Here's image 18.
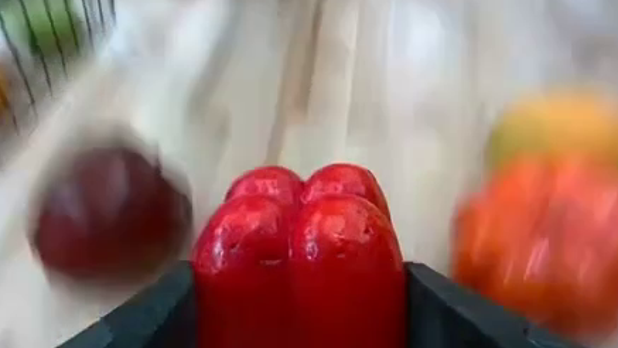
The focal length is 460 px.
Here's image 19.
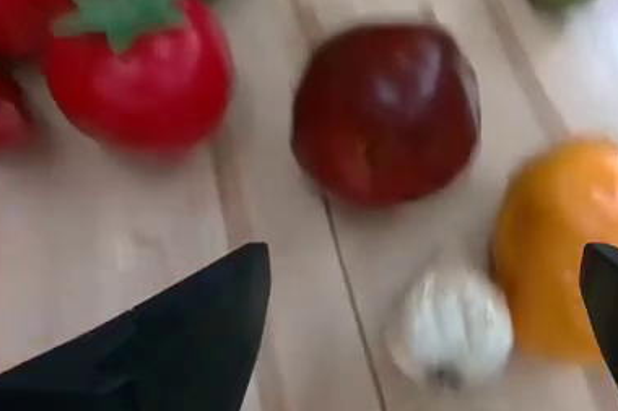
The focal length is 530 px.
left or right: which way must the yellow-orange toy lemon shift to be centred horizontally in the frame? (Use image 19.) Left.
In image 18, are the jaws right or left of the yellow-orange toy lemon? Left.
